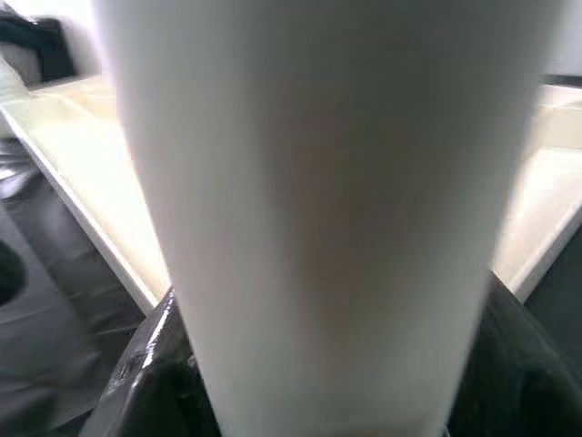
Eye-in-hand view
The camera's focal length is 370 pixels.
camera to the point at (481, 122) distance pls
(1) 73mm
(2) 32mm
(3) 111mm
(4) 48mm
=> (4) 48mm
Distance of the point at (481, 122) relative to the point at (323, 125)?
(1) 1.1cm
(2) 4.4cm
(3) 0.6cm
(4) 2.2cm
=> (4) 2.2cm
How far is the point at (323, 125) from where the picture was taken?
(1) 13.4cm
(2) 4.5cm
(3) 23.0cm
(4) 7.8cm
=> (2) 4.5cm
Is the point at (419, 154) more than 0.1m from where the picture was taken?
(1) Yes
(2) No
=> (2) No
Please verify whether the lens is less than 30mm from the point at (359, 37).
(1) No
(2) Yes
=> (1) No
